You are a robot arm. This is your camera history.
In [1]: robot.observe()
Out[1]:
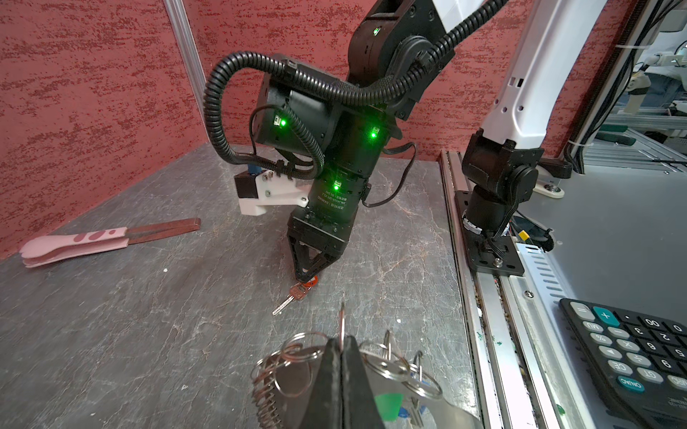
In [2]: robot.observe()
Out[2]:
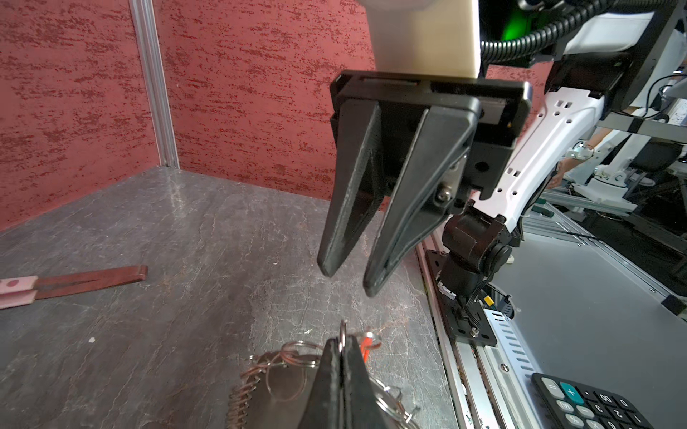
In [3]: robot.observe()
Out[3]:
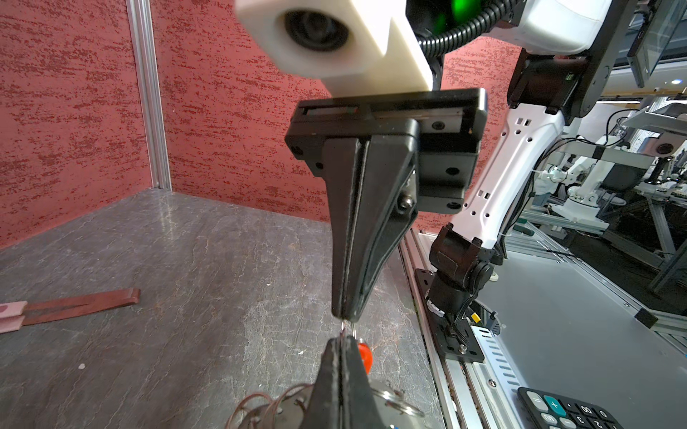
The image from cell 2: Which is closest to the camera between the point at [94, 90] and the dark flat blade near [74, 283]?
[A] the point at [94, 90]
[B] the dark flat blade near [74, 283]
B
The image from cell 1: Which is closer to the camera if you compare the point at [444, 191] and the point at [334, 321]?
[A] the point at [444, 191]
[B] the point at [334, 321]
B
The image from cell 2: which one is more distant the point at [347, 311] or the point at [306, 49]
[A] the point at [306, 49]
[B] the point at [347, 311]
A
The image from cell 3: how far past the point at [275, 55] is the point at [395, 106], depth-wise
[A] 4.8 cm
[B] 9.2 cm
A
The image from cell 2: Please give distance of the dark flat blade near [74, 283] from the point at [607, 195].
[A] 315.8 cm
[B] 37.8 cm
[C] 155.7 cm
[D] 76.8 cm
C
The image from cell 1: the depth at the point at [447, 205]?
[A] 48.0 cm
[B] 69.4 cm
A
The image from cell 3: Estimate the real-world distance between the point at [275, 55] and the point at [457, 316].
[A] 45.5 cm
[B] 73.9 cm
A
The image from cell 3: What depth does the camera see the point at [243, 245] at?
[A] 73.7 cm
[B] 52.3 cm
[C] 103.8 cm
B
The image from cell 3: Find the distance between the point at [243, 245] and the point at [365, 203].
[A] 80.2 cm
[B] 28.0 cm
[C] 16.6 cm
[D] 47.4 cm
D
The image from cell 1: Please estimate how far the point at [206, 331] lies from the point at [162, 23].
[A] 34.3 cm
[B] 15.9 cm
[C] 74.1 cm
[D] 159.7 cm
C
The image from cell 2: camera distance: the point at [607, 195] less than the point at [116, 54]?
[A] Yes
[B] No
B
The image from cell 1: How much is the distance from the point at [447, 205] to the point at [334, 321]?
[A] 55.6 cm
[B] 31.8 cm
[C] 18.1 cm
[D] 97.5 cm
B
